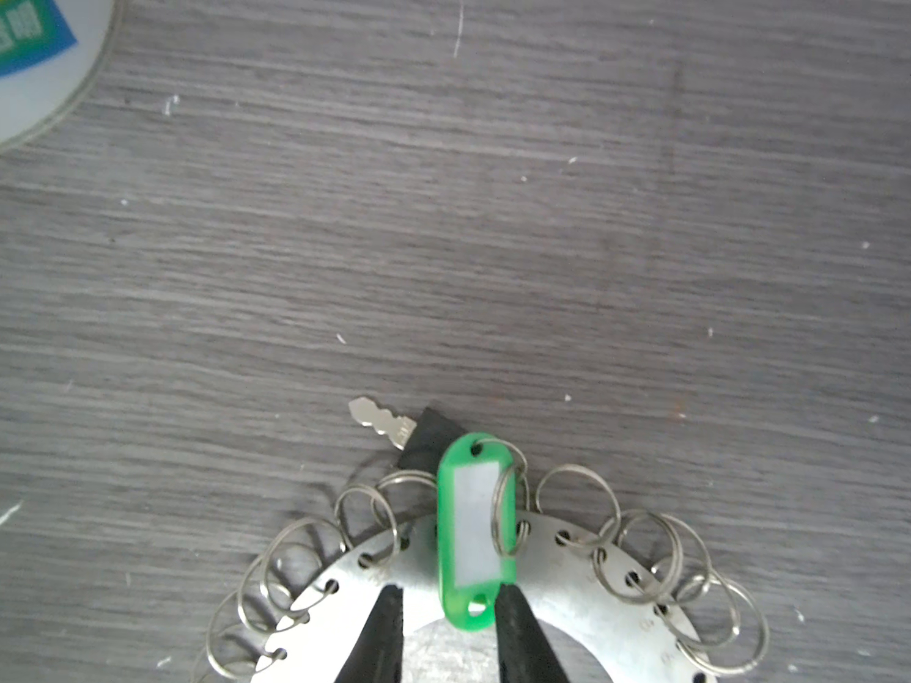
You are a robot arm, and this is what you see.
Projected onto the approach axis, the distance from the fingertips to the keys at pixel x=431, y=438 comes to 3 cm.
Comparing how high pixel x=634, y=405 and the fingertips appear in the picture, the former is higher.
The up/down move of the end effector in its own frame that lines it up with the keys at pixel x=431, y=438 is 2 cm up.
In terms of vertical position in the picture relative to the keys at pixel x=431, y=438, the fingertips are further down.
